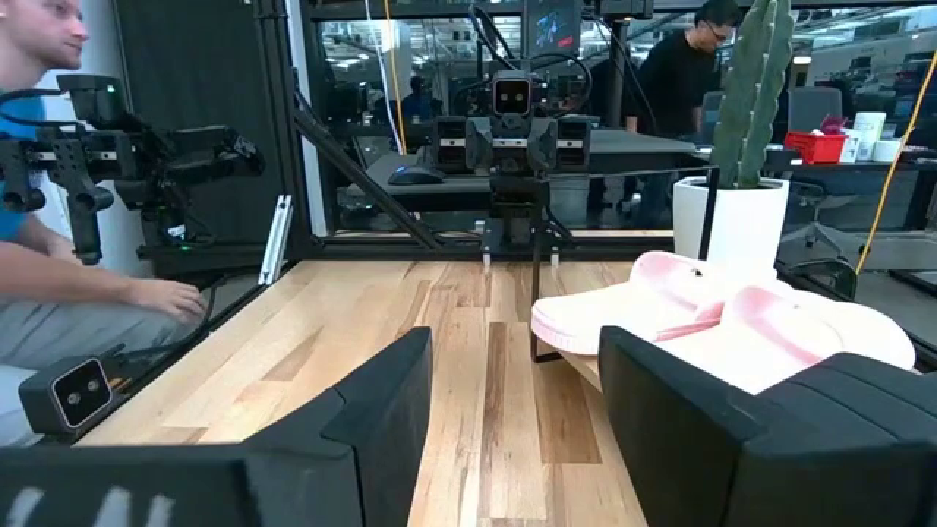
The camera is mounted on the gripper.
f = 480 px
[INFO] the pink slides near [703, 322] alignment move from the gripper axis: 178mm right, 127mm down
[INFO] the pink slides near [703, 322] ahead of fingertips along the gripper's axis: 257mm
